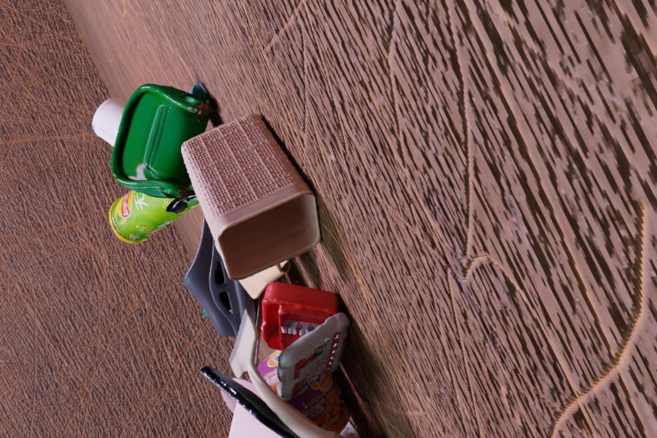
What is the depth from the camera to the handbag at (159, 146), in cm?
95.8
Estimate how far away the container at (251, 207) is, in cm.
72.3
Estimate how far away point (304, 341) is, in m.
0.800
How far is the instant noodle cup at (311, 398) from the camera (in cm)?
101.0
